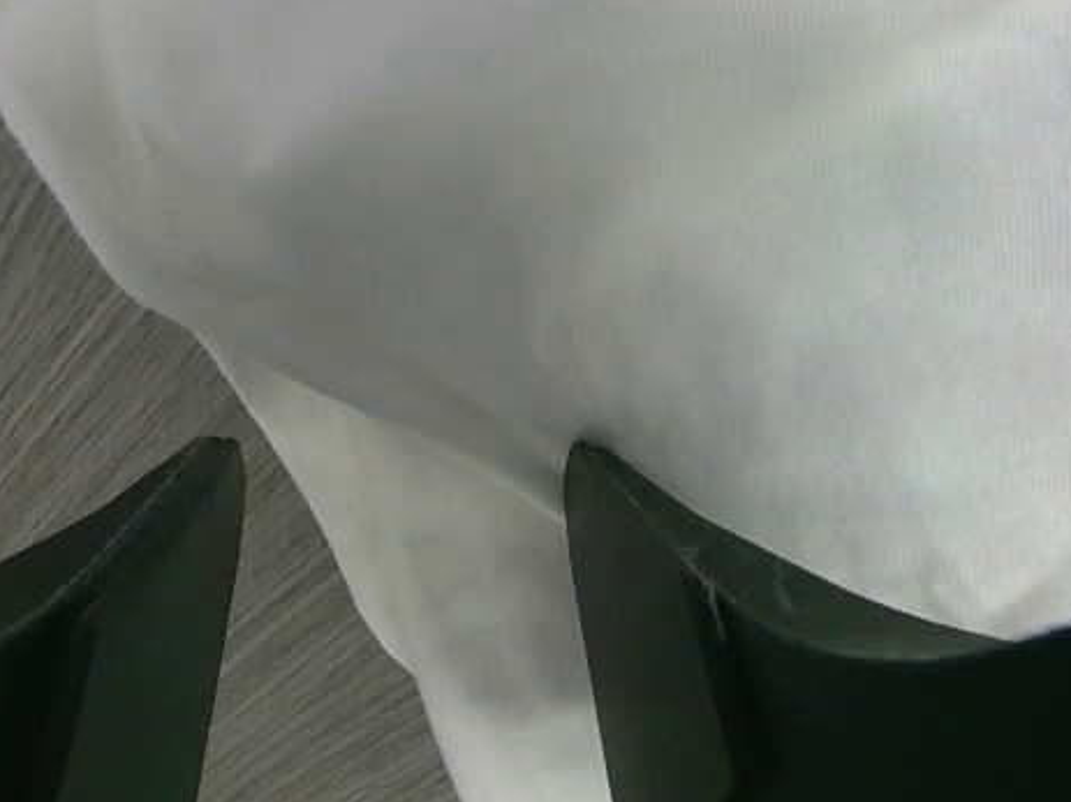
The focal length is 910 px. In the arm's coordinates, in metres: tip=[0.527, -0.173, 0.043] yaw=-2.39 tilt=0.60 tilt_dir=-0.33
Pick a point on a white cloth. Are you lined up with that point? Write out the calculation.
White cloth: pixel (695, 130)
Where the gripper would land, going straight down: (418, 439)
Offset right in the picture ≈ 0.041 m
Offset up in the picture ≈ 0.054 m
Picture right, in the arm's axes = (cos(yaw), sin(yaw)) = (cos(-2.39), sin(-2.39)) = (-0.731, -0.683)
Picture up, in the arm's axes = (-sin(yaw), cos(yaw)) = (0.683, -0.731)
Move = offset right × picture right + offset up × picture up = 0.041 × (-0.731, -0.683) + 0.054 × (0.683, -0.731) = (0.007, -0.067) m
Goal = tip + move = (0.527, -0.173) + (0.007, -0.067) = (0.534, -0.240) m
Distance to move = √(0.007² + (-0.067)²) = 0.067 m
Lined up (within 0.02 m)? 0.067 ≥ 0.02, so no
